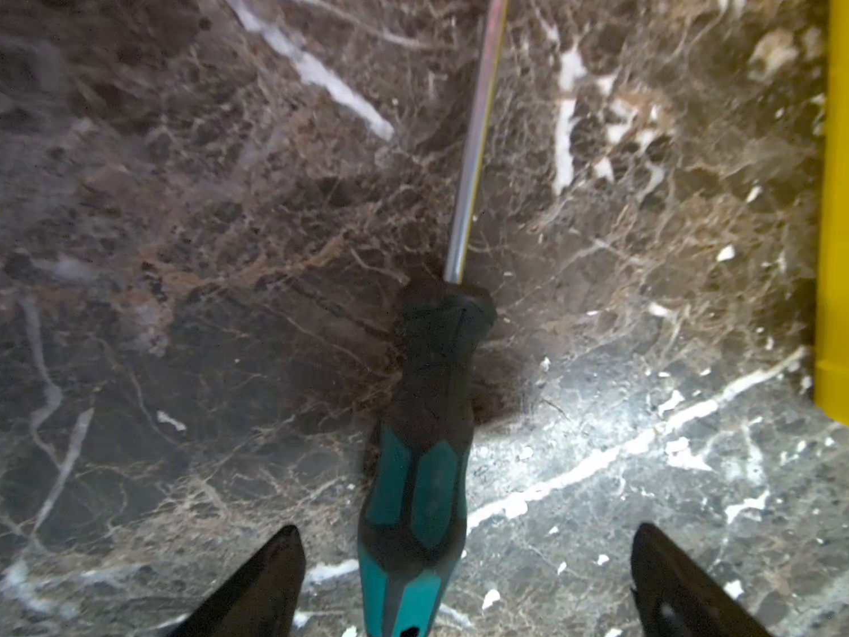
Question: The screwdriver — how much sideways and how much up or down to line up in cm? Tell me briefly.
Answer: About 1.5 cm left and 0.2 cm up.

